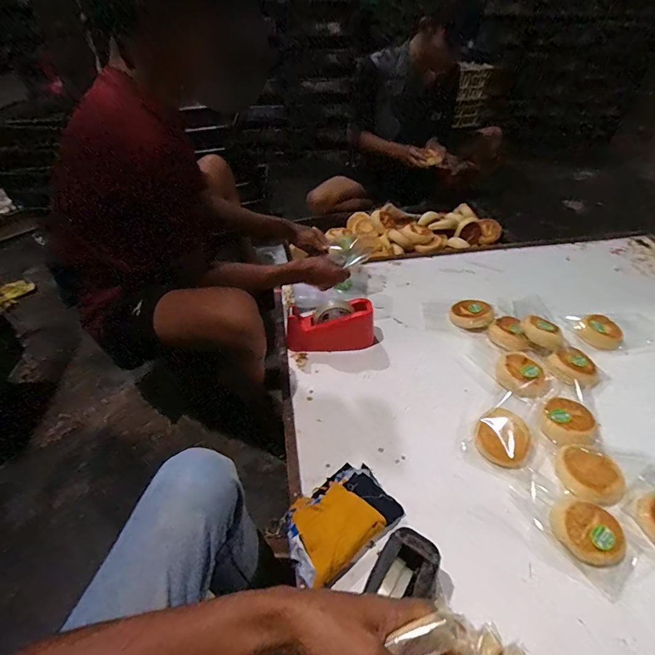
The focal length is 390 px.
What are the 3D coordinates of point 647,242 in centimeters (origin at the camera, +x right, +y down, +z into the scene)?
(100.6, -26.6, 121.8)

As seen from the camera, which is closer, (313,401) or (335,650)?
(335,650)

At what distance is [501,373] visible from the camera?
2.642 feet

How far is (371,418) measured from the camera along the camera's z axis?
2.528ft

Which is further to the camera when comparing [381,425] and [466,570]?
[381,425]

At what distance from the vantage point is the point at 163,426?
1043 millimetres

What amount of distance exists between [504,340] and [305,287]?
521 mm

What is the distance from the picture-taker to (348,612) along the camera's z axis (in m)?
0.310

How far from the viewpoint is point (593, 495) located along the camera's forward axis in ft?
2.052

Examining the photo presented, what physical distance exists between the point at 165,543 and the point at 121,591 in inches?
2.14

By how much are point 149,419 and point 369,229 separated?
0.960 meters

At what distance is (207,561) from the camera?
416 mm

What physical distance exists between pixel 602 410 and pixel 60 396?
1.360 m

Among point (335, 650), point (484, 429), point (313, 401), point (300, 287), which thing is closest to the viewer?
point (335, 650)

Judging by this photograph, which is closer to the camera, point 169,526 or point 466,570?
point 169,526

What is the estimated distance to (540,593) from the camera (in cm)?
55.2

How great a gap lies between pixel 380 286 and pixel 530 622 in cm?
76.3

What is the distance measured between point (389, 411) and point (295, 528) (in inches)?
11.52

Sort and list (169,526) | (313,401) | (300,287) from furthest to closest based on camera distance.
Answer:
(300,287), (313,401), (169,526)

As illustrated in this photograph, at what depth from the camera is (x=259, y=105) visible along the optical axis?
1.628 m

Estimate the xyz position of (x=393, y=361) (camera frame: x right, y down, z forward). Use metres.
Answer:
(0.149, 0.076, 0.880)

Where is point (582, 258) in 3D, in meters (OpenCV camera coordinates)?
(0.755, -0.203, 1.146)

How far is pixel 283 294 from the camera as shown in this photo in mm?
1053
